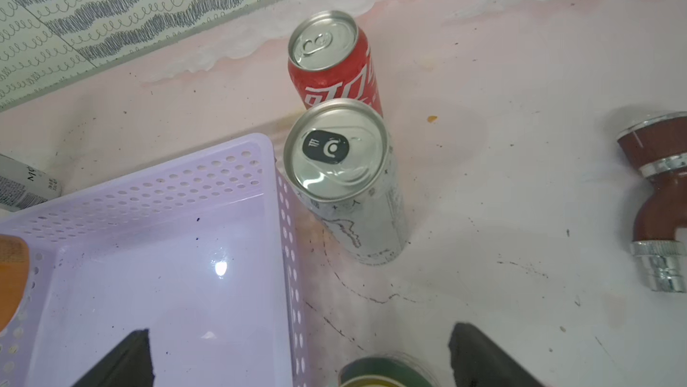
end effector lateral offset to the brown tap at (669, 187): 23.9cm to the right.
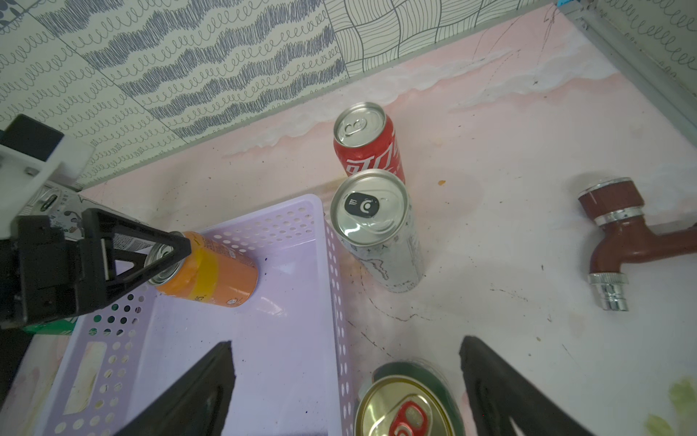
end effector lateral offset to the silver can at (372, 211): 1.7cm to the right.
